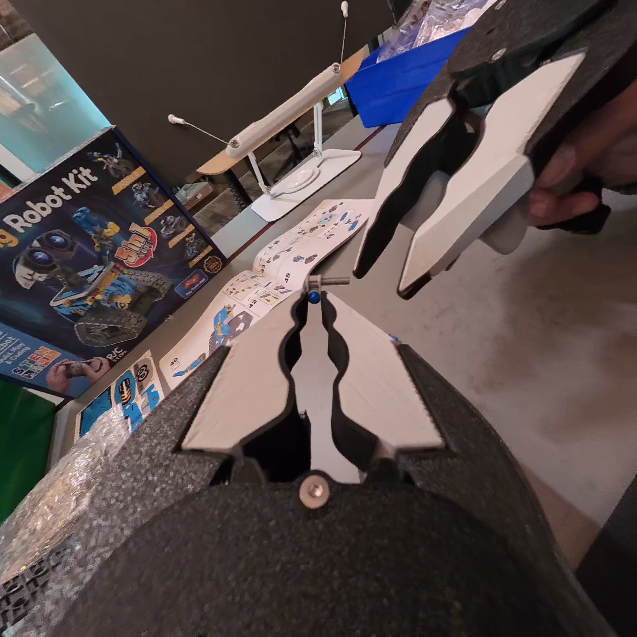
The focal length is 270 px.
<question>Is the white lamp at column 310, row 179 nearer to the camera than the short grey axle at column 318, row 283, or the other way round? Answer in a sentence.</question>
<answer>Between the short grey axle at column 318, row 283 and the white lamp at column 310, row 179, the one closer to the camera is the short grey axle.</answer>
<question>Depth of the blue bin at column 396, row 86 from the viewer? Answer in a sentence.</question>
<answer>Relative to the camera, the blue bin at column 396, row 86 sits at a depth of 47 centimetres.</answer>
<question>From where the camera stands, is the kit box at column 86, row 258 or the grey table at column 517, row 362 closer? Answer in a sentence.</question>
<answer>Of the kit box at column 86, row 258 and the grey table at column 517, row 362, the lower depth value goes to the grey table.</answer>
